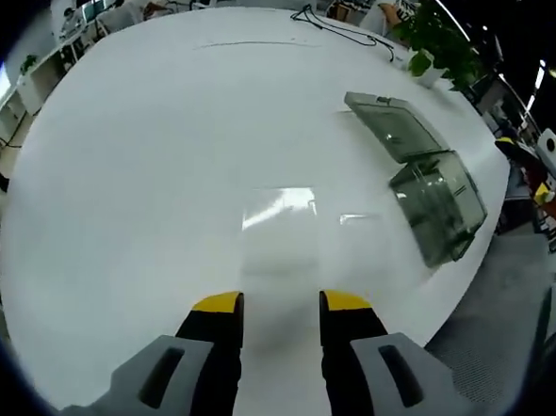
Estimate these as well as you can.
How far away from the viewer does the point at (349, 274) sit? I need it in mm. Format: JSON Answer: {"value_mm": 153}
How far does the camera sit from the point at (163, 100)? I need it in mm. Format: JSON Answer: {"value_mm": 197}
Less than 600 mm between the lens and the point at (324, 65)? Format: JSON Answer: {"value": true}
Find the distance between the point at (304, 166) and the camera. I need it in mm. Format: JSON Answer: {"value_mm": 189}
